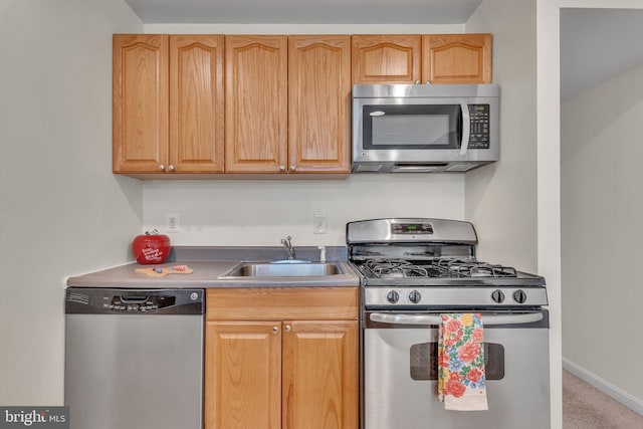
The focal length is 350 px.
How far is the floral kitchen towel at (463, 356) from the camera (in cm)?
139.4
